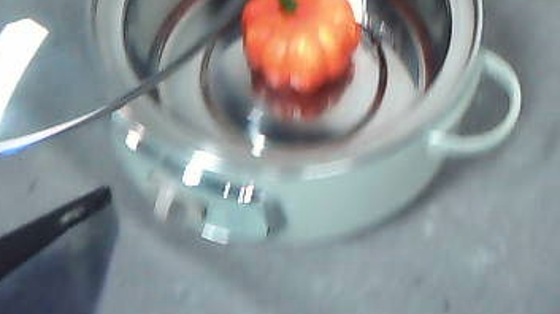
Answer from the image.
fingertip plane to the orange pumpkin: 31.6 cm.
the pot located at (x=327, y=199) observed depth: 40.6 cm.
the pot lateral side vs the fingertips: Left.
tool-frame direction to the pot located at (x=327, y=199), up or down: Down.
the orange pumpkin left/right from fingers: Left 4.2 cm.
